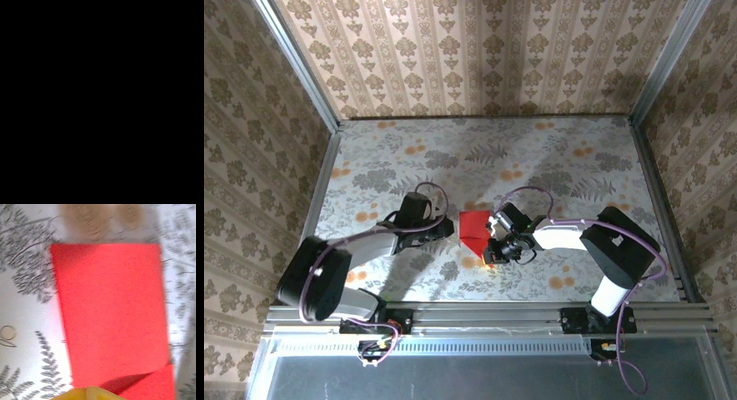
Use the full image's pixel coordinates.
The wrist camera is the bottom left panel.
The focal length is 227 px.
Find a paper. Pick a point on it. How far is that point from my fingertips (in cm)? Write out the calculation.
Where the fingertips would meet: pixel (86, 399), depth: about 9.4 cm
Paper: pixel (109, 310), depth: about 14.9 cm
Ahead = object depth - fingertip depth = 14.9 - 9.4 = 5.5 cm
Right of the fingertips: about 1.6 cm
Down from the fingertips: about -3.8 cm
Total distance = sqrt(ahead^2 + right^2 + down^2) = sqrt(5.5^2 + 1.6^2 + (-3.8)^2) = 6.9 cm
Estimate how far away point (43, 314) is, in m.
0.124
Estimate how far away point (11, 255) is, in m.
0.115
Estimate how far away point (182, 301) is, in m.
0.210
